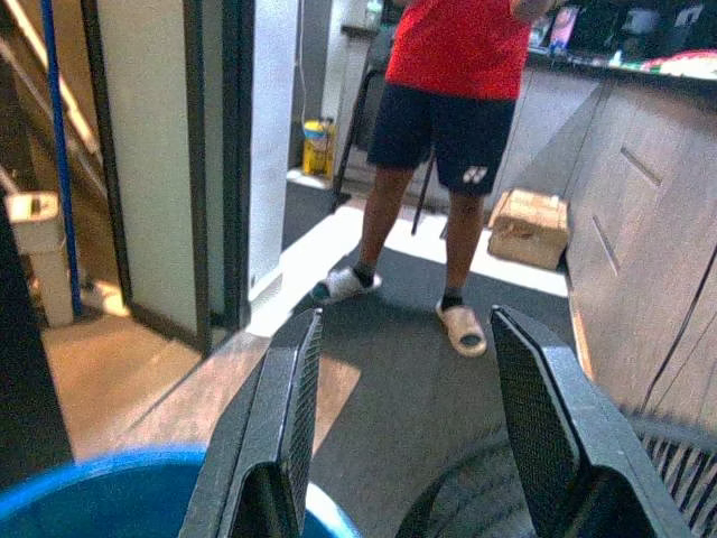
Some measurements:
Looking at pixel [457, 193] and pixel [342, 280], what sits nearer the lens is pixel [457, 193].
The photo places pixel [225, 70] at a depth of 966 mm.
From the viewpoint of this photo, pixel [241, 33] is 948 mm away.
